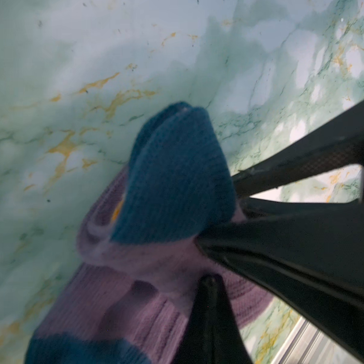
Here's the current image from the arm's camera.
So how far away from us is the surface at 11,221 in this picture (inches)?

3.6 in

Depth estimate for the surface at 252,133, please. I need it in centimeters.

13.3 cm

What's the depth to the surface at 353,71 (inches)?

6.8 in

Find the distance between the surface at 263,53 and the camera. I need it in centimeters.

12.6 cm

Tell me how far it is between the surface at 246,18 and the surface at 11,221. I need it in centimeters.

15.5 cm

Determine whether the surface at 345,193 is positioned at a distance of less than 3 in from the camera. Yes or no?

no

